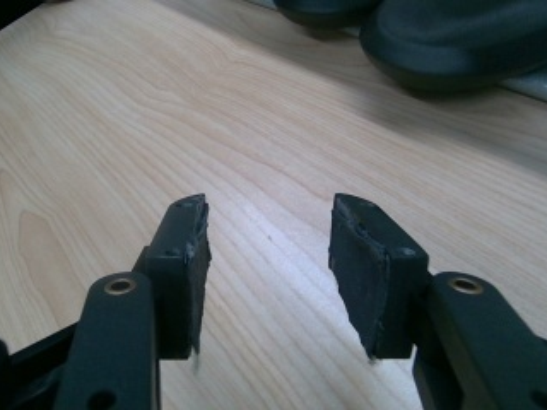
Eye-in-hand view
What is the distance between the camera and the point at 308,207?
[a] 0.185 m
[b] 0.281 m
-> a
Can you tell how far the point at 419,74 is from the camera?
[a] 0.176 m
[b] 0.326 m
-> a
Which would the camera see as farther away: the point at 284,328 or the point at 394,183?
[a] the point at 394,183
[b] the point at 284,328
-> a
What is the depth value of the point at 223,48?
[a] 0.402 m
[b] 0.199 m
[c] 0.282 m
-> c
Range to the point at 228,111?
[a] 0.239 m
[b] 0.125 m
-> a
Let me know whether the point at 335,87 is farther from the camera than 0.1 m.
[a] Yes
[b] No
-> a
